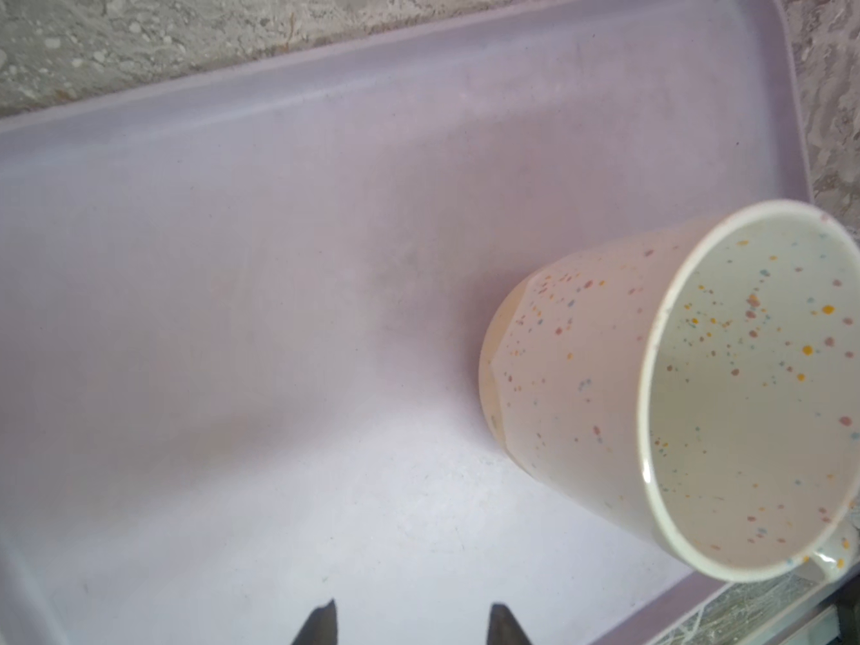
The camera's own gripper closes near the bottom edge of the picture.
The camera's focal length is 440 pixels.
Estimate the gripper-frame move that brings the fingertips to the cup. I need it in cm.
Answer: right 11.2 / up 0.8 / forward 6.0
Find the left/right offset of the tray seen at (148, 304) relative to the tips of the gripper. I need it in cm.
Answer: left 8.9
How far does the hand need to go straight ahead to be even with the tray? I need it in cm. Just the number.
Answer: 7.9
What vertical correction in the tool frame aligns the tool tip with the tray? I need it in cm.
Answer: up 4.3
